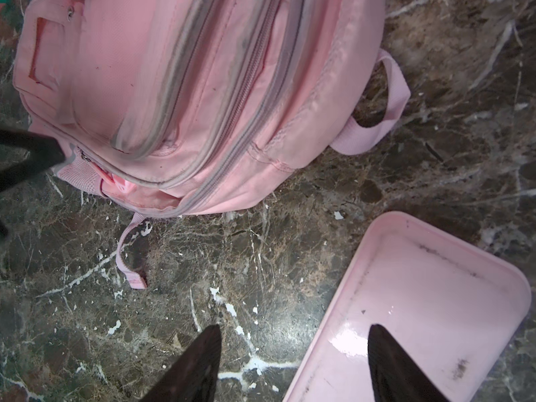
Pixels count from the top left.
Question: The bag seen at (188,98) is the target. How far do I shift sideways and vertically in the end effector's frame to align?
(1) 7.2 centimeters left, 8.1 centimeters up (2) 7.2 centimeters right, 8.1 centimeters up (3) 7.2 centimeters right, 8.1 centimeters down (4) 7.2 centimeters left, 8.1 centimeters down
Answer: (1) 7.2 centimeters left, 8.1 centimeters up

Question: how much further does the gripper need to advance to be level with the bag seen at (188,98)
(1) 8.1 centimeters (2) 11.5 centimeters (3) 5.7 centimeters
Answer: (2) 11.5 centimeters

